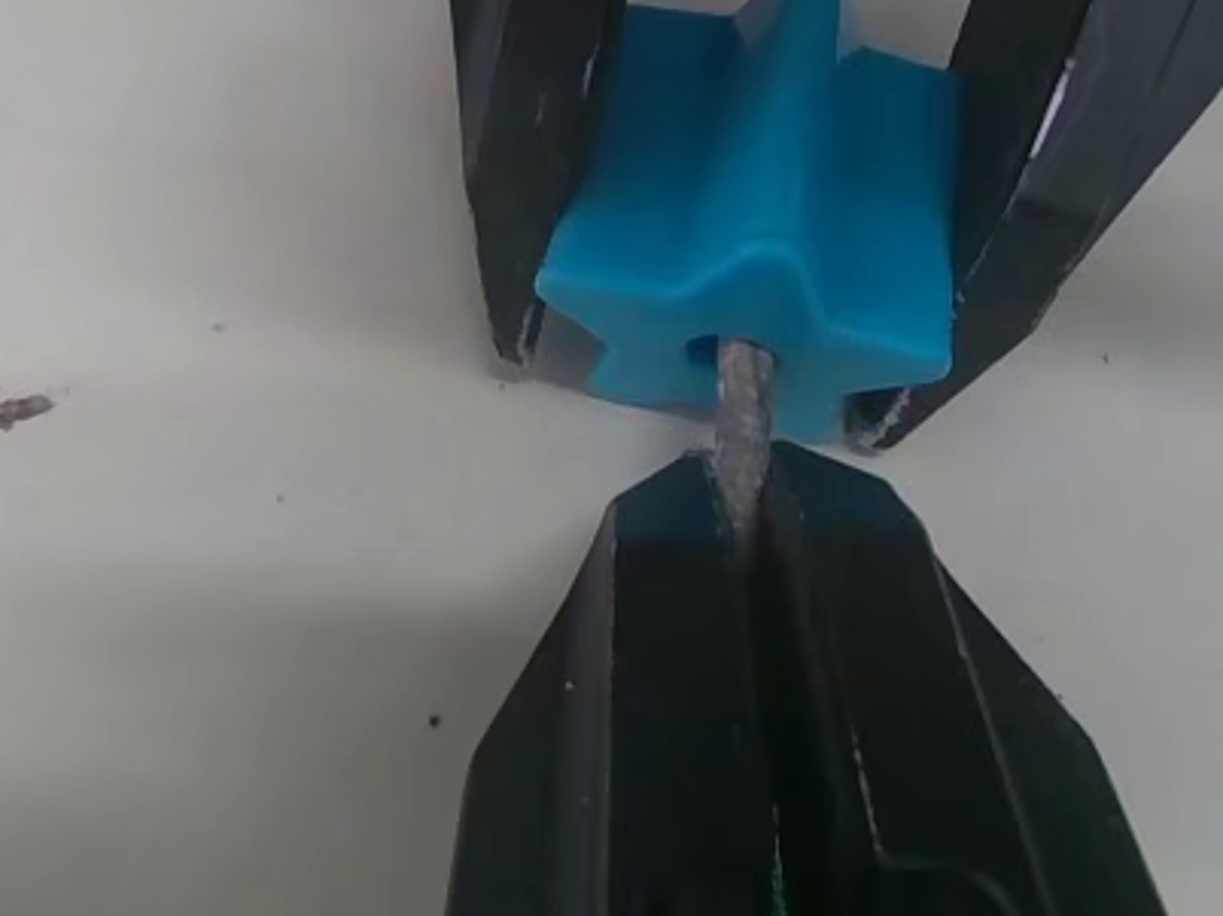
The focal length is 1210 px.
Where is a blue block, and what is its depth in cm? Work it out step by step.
Position in the image: (768, 187)
Edge pixels: (578, 191), (949, 201)
Apparent size = √((949 - 578)² + (201 - 191)²) = 371 px
Real size ≈ 2.9 cm
Depth = focal length × real size / apparent size = 1210 × 2.9 / 371 = 9.5 cm
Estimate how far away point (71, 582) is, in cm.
9.6
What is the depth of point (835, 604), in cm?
7.0
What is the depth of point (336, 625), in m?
0.096
